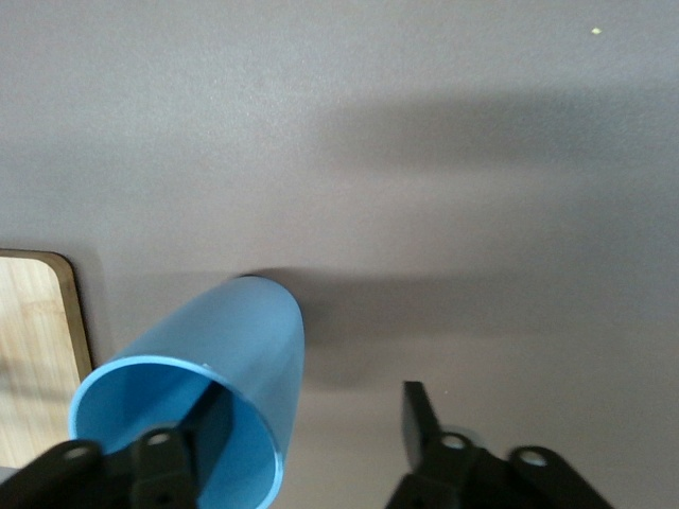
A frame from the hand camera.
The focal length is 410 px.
[request] Is a wooden board visible?
[reply] Yes.
[request] Locate the light-blue cup and estimate the distance from the camera (inches). Answer 'missing' if you can't see it.
[reply] x=219, y=371, 5 inches
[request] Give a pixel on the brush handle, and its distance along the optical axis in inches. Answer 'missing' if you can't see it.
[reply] missing
